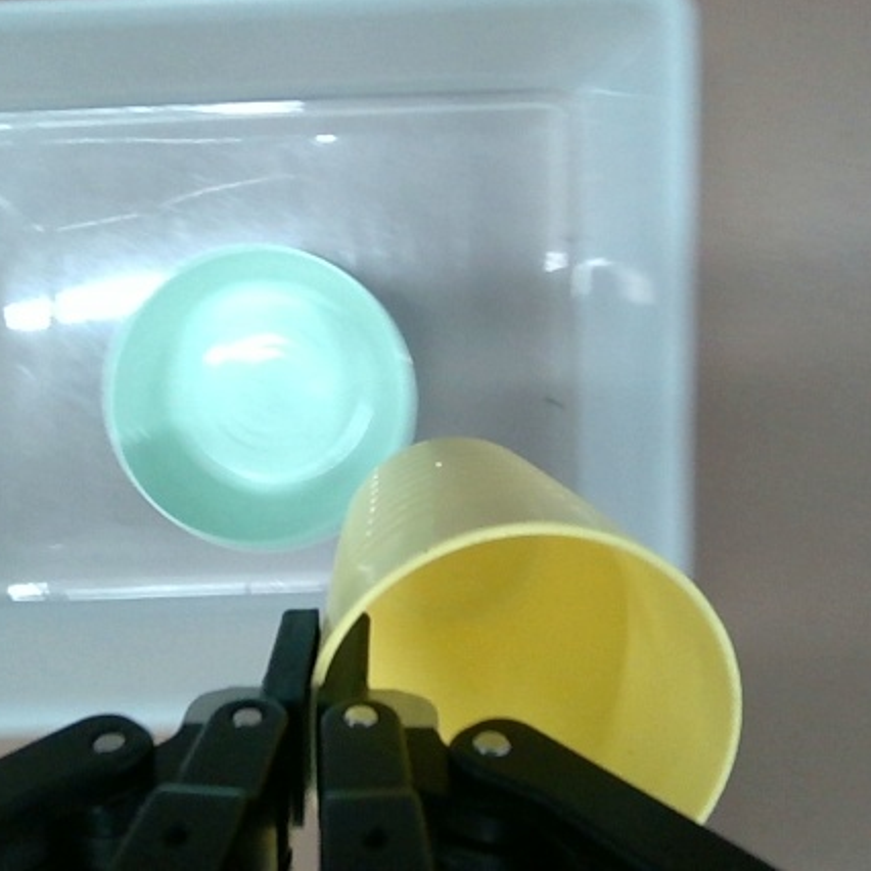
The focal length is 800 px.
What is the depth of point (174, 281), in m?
0.346
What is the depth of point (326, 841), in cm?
8.6
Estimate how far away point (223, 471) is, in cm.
35.8
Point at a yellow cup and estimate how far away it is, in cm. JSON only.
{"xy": [555, 643], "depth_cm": 19.2}
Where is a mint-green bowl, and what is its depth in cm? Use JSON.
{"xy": [256, 428], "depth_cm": 35.6}
